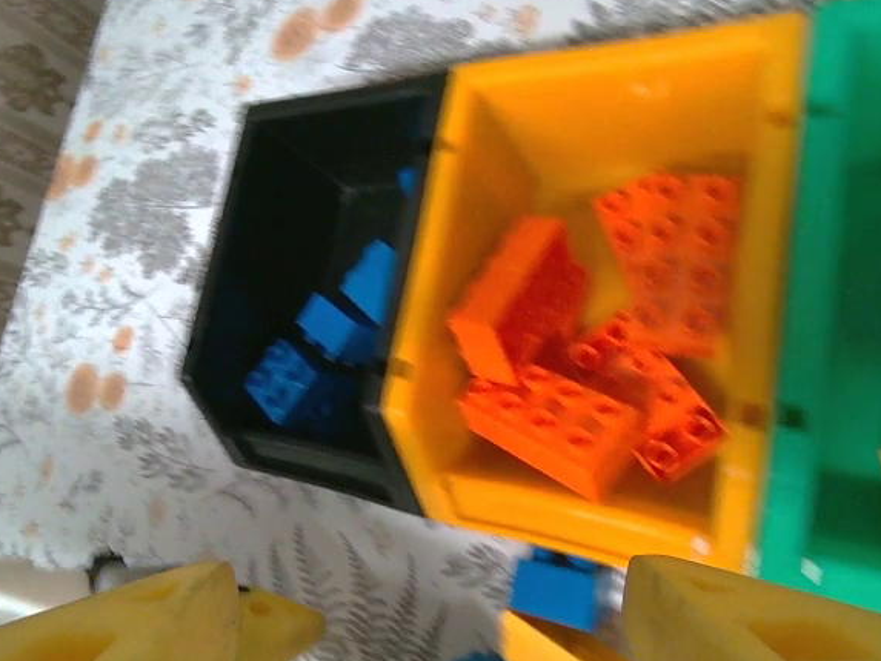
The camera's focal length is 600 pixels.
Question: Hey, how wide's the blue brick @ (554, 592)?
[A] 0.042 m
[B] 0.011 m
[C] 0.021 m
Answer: C

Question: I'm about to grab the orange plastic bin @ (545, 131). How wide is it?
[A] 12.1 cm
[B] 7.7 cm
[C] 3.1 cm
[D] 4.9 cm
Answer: A

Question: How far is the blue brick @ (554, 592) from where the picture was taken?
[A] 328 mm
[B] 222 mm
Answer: B

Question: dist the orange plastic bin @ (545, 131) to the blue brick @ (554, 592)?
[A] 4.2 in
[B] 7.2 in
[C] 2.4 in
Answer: B

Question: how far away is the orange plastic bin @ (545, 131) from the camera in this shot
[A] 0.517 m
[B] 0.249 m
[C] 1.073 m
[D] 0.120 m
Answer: B

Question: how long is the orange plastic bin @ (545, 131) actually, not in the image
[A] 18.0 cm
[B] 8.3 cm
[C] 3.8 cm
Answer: A

